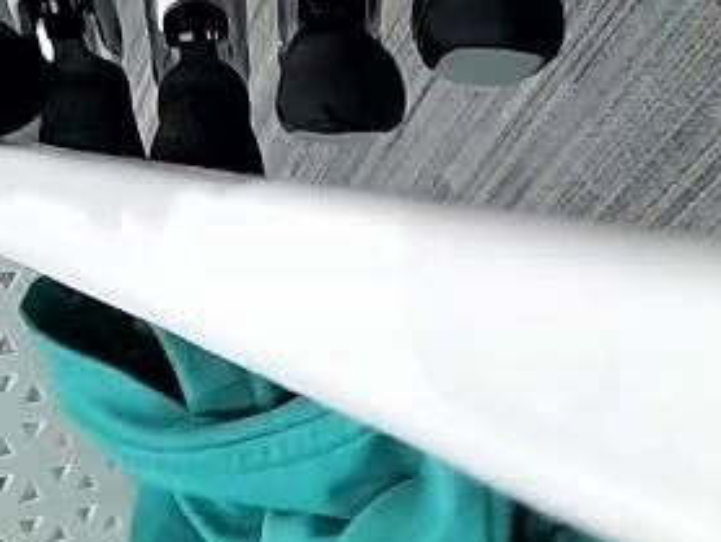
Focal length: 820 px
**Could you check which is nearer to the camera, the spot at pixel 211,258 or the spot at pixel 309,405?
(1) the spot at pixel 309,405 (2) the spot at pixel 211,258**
2

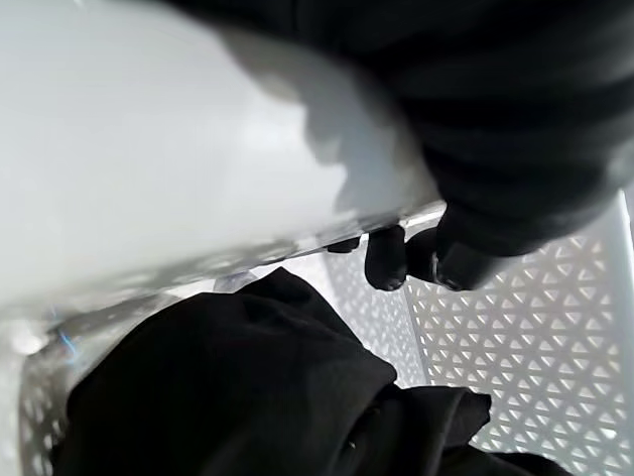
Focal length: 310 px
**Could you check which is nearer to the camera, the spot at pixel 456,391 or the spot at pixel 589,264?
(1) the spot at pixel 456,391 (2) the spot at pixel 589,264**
1

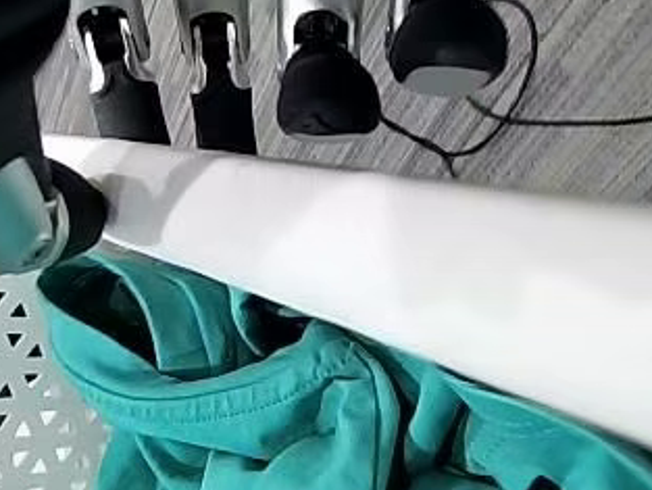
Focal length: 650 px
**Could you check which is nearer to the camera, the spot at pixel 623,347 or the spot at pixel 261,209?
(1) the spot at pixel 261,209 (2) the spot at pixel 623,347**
2

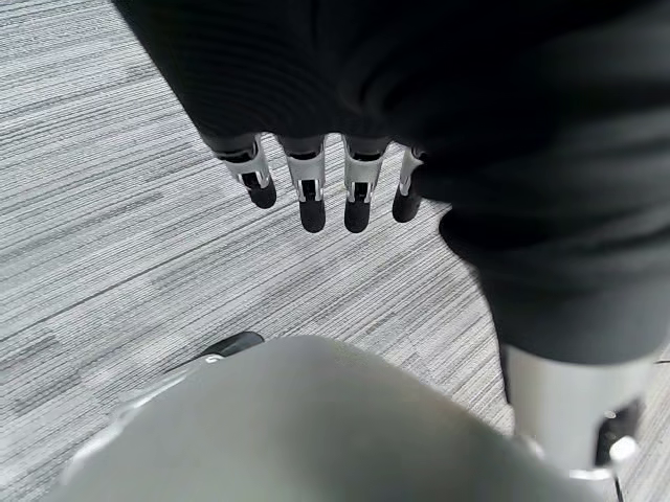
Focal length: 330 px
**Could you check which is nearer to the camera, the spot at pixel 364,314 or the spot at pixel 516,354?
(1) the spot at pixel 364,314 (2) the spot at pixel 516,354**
2

